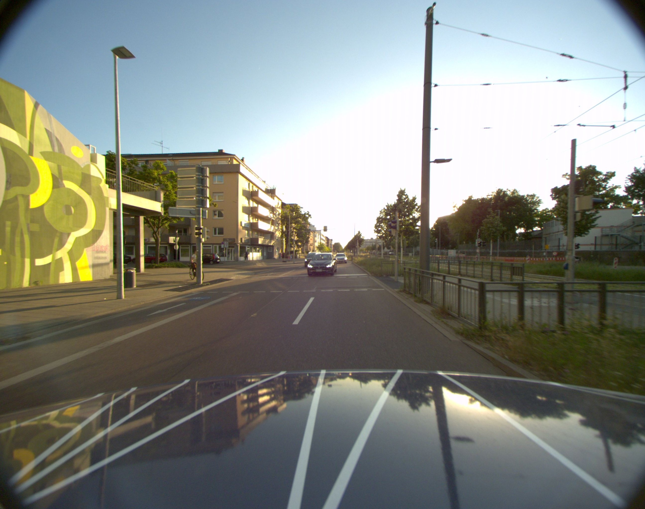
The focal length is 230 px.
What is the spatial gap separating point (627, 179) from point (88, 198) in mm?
72586

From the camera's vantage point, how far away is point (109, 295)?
355 inches

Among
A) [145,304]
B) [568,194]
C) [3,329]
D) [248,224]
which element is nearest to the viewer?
[3,329]

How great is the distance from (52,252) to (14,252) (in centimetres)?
123

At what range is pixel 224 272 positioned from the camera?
765 inches

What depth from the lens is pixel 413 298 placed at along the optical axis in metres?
7.68

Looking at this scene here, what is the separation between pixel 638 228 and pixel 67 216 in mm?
77810

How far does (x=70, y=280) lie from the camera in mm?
11065

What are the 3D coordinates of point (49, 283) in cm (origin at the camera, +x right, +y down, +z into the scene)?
(-1245, 119, 1030)

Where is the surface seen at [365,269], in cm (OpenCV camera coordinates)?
(358, 101, 1922)

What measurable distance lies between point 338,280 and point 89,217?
1370cm

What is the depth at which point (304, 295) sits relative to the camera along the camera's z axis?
9.06 metres

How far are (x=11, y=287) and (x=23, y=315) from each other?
16.7ft

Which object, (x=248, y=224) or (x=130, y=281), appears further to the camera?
(x=248, y=224)

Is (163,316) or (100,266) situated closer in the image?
(163,316)

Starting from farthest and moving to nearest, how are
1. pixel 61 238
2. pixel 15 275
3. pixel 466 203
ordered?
1. pixel 466 203
2. pixel 61 238
3. pixel 15 275

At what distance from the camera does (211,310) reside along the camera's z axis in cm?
696

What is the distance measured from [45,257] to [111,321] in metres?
8.15

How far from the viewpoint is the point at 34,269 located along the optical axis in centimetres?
978

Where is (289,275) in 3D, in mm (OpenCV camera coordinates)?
(-2566, 1402, 16873)

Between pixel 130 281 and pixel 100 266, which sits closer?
pixel 130 281

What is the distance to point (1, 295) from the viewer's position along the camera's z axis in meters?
8.49

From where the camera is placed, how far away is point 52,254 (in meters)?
10.4
